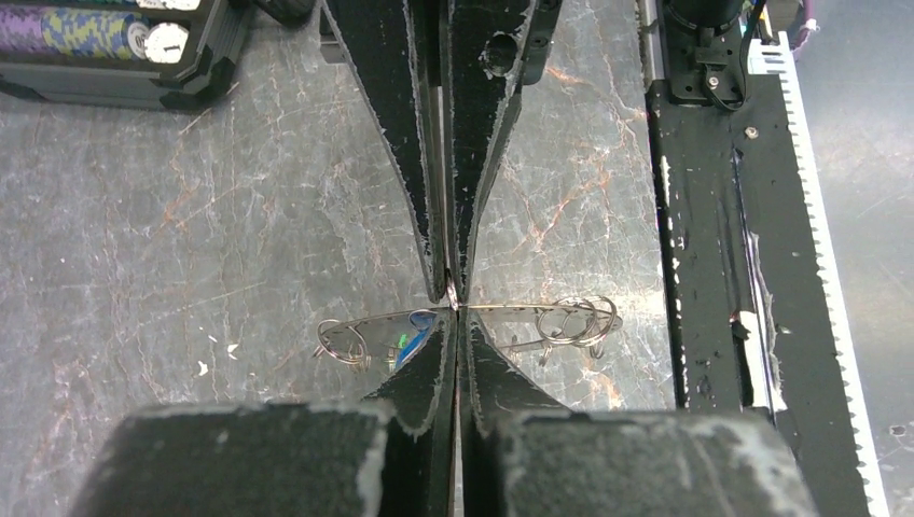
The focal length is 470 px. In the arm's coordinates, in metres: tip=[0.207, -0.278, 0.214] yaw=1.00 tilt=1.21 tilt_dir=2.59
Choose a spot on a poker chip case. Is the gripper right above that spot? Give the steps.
Poker chip case: pixel (109, 53)
Going straight down, the gripper lands at: (475, 373)
Error right in the picture ≈ -0.281 m
Error up in the picture ≈ 0.243 m
Picture right, in the arm's axes = (cos(yaw), sin(yaw)) = (cos(1.00), sin(1.00)) = (0.540, 0.841)
Picture up, in the arm's axes = (-sin(yaw), cos(yaw)) = (-0.841, 0.540)
Move = error right * picture right + error up * picture up = -0.281 * (0.540, 0.841) + 0.243 * (-0.841, 0.540) = (-0.356, -0.105) m
New position = tip + move = (0.207, -0.278) + (-0.356, -0.105) = (-0.149, -0.383) m
Distance to move = sqrt((-0.356)^2 + (-0.105)^2) = 0.371 m
Lined up (within 0.02 m)? 0.371 >= 0.02, so no
